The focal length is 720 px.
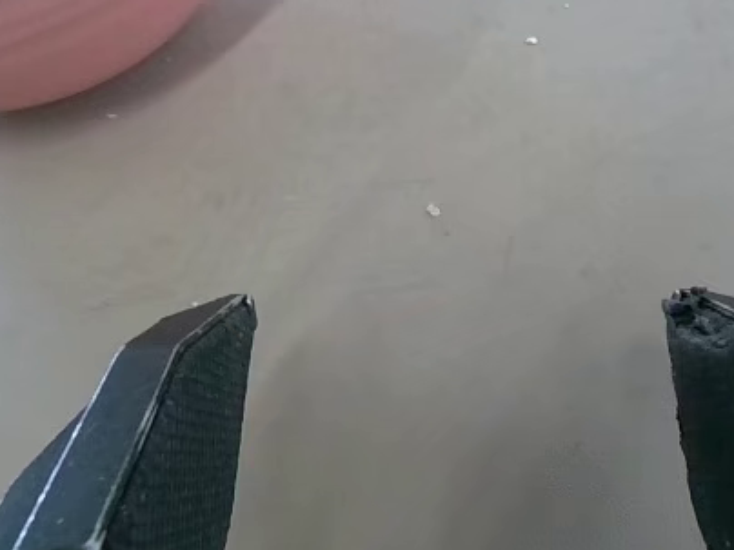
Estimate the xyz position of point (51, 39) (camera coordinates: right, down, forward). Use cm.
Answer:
(-6.5, -4.9, 14.9)

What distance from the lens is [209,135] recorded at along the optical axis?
0.553ft

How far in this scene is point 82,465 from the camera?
6.3cm

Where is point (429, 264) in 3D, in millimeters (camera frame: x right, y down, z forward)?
(12, -2, 135)

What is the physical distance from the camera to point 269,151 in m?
0.16

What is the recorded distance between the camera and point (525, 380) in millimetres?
115

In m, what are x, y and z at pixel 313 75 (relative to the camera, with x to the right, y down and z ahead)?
(-0.013, -0.049, 0.175)

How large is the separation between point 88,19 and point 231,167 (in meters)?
0.04

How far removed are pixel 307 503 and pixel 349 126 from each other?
0.09m

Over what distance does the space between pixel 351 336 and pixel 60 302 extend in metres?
0.06

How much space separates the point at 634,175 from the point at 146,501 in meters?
0.11

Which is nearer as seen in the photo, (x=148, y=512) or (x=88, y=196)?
(x=148, y=512)

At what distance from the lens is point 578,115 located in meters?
0.15

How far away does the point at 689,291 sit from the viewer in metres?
0.10

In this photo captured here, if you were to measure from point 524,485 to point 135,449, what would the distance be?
61mm

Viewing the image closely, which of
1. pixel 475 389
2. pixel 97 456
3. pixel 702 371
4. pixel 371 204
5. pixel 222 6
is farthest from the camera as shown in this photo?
pixel 222 6

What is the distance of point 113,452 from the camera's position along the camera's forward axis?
0.06 m

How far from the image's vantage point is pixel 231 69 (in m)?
0.18

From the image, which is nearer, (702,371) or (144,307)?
(702,371)

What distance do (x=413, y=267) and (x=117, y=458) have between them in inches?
3.15

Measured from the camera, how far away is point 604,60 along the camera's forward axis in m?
0.16

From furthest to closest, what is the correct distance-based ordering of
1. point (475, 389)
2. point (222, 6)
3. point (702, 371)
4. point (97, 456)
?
1. point (222, 6)
2. point (475, 389)
3. point (702, 371)
4. point (97, 456)

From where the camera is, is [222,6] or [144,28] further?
[222,6]
